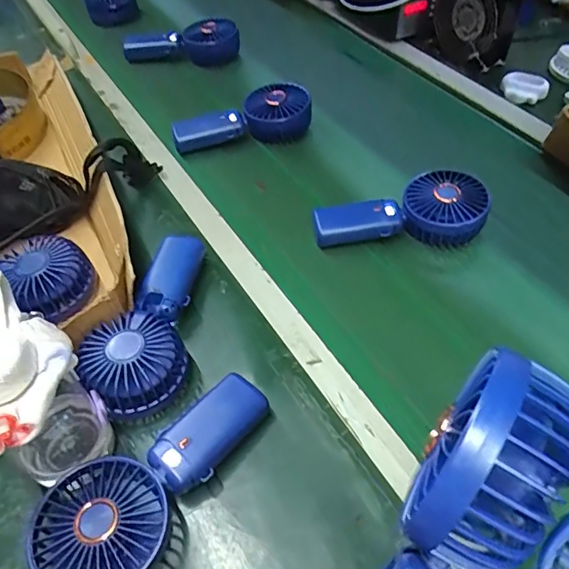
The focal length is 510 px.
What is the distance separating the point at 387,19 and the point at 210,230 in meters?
0.525

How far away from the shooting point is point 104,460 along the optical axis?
35.6cm

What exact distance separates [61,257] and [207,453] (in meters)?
0.233

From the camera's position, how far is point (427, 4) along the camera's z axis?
793 millimetres

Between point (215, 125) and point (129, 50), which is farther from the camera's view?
point (129, 50)

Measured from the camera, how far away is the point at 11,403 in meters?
0.290

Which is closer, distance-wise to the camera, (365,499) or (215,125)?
(365,499)

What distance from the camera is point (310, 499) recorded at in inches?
14.64

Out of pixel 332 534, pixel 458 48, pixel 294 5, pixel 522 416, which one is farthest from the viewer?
pixel 294 5

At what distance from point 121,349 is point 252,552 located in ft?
0.591

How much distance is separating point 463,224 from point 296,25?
68.8 centimetres

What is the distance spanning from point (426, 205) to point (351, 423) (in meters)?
0.246

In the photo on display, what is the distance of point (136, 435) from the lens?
0.411 m

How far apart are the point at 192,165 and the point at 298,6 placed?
62.8 centimetres

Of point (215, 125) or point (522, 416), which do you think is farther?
point (215, 125)

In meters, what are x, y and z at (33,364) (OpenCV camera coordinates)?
(-0.150, 0.048, 0.302)

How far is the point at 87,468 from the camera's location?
0.356 metres

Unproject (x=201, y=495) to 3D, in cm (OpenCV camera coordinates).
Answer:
(-6.1, 15.6, 37.5)

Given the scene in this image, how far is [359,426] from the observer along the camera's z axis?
0.412 m

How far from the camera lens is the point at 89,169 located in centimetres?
55.2

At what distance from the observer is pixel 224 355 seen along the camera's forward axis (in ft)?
1.461

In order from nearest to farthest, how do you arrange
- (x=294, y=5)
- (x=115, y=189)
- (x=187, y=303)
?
(x=187, y=303), (x=115, y=189), (x=294, y=5)

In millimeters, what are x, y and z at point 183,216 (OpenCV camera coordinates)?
(-111, -75, 553)
